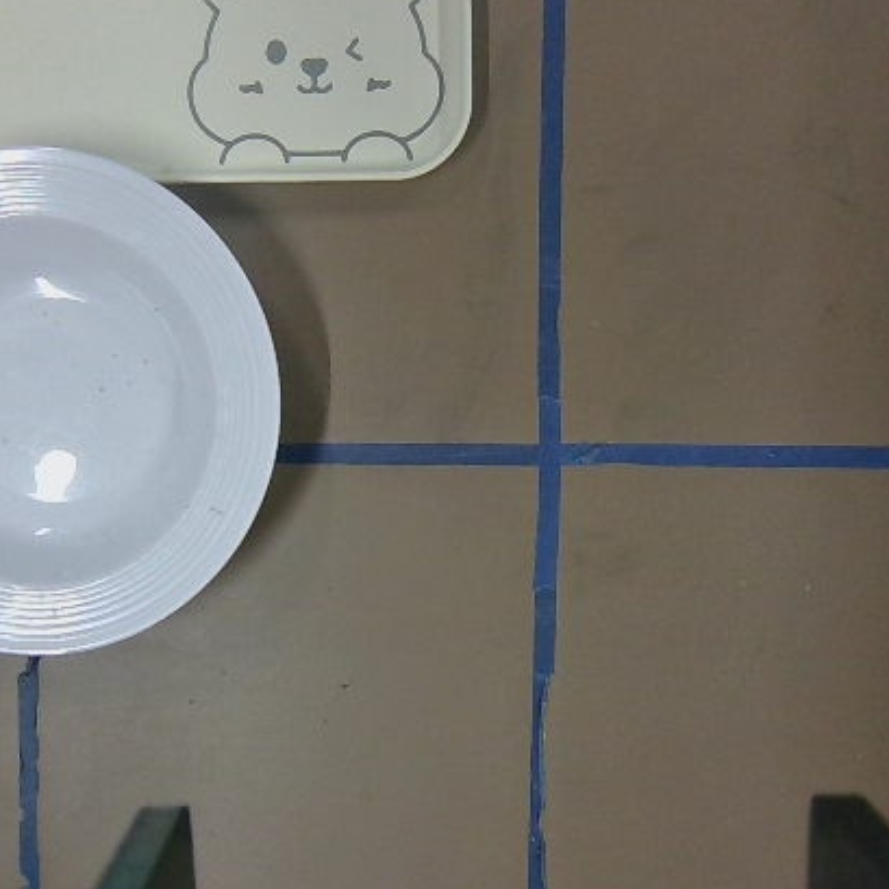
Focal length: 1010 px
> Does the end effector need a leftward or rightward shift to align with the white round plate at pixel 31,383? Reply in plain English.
With respect to the fingers, the white round plate at pixel 31,383 is located on the left.
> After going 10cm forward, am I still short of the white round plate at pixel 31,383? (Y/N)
Y.
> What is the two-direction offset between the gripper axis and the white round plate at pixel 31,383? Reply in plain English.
Aligning the claw with the white round plate at pixel 31,383 in the gripper's own frame takes 19.3cm left and 6.4cm up.
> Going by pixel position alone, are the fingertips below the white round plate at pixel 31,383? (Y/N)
Y.
